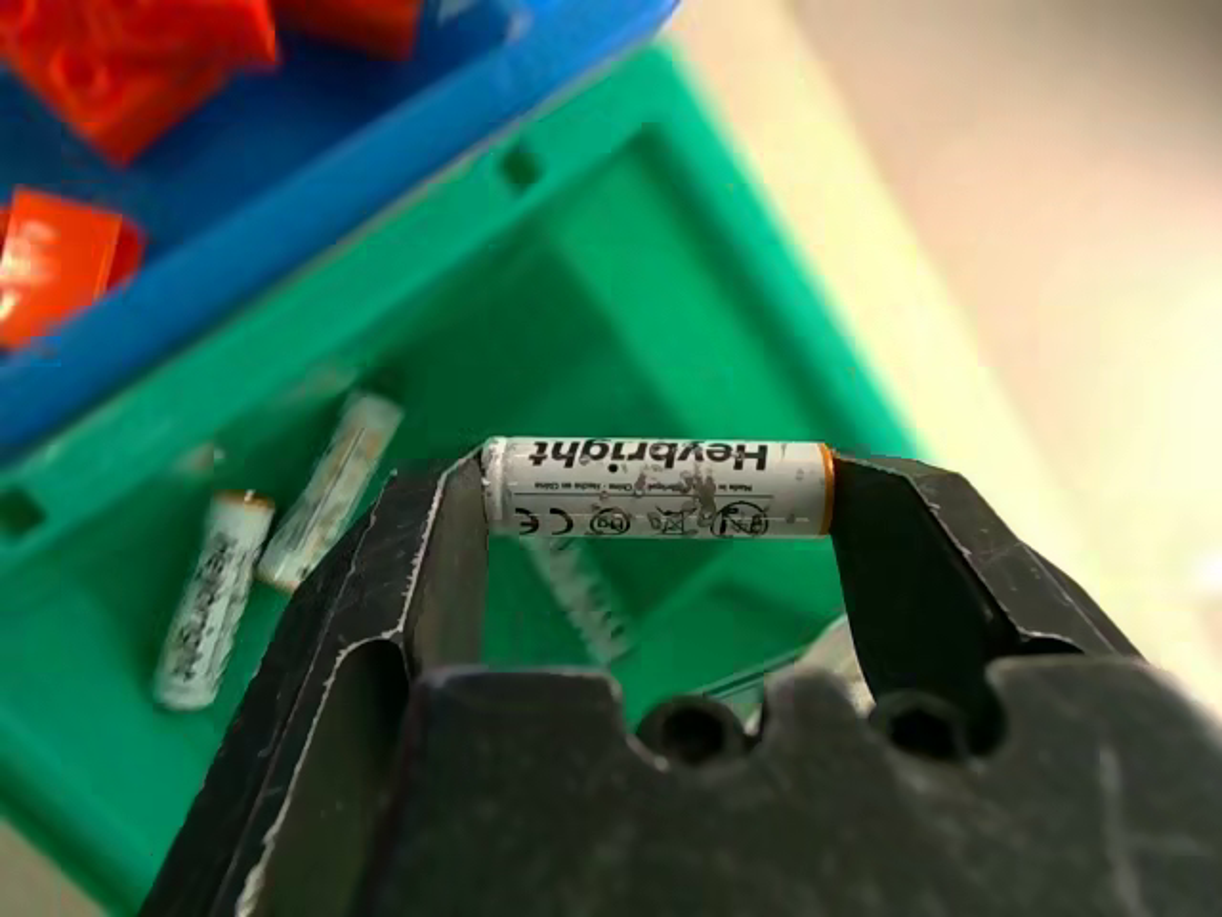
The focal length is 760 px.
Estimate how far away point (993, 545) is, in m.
0.071
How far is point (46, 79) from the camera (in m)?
0.142
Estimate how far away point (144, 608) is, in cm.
16.3
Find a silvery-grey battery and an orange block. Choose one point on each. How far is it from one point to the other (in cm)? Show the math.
Silvery-grey battery: pixel (548, 488), depth ≈ 10.3 cm
Orange block: pixel (65, 253), depth ≈ 14.4 cm
Offset in the image plane ≈ 10.6 cm
Depth offset = 14.4 − 10.3 = 4.1 cm
Total distance = √(offset in the image plane² + depth offset²) = √(10.6² + 4.1²) = 11.4 cm
